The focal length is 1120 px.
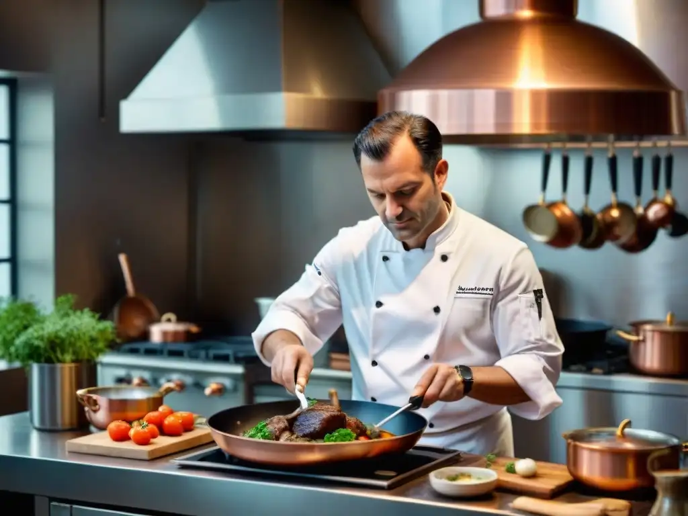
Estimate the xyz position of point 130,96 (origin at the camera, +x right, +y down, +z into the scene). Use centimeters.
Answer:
(-91, -69, 482)

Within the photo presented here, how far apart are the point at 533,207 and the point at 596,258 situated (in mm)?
355

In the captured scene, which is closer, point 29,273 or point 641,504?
point 641,504

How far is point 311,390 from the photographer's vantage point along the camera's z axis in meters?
4.72

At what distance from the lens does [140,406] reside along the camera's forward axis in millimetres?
3057

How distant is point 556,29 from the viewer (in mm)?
3340

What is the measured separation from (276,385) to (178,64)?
1434 mm

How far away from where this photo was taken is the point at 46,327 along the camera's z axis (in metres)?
3.27

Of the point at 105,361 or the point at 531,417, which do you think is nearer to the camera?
the point at 531,417

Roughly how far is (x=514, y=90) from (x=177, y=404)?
2.40m

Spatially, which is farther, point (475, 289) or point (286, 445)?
point (475, 289)

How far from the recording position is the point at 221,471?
8.64ft

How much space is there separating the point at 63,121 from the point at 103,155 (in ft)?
0.94

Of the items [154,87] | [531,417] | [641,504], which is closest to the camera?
[641,504]

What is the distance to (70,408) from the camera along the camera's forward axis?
127 inches

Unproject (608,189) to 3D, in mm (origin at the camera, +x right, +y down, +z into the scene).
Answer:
(1114, -287, 4738)

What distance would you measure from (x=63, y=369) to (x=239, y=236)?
8.06 feet

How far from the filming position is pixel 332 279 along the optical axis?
340cm

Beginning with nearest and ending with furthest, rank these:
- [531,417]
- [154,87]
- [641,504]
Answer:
[641,504]
[531,417]
[154,87]

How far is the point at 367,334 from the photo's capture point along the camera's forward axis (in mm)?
3303

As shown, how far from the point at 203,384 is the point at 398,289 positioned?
181 cm

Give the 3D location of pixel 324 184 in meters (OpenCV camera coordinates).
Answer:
(-0.09, -0.35, 5.39)

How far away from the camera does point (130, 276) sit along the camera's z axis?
518 centimetres
